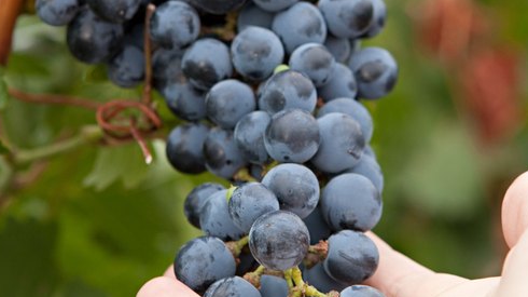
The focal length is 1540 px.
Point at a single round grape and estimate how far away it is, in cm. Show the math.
Position in the image: (279, 240)
Edges: (250, 229), (307, 250)
Size in pixels = sqrt((307 - 250)**2 + (250 - 229)**2) = 61 px
Actual size ~ 1.3 cm
Distance = focal length * actual size / size in pixels = 1540 * 1.3 / 61 = 32.8 cm
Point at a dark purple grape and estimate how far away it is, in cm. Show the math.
Position in the image: (350, 203)
Edges: (320, 194), (381, 212)
Size in pixels = sqrt((381 - 320)**2 + (212 - 194)**2) = 64 px
Actual size ~ 1.5 cm
Distance = focal length * actual size / size in pixels = 1540 * 1.5 / 64 = 36.1 cm
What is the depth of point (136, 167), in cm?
45.8
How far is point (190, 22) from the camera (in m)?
0.388
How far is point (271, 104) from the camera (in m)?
0.366
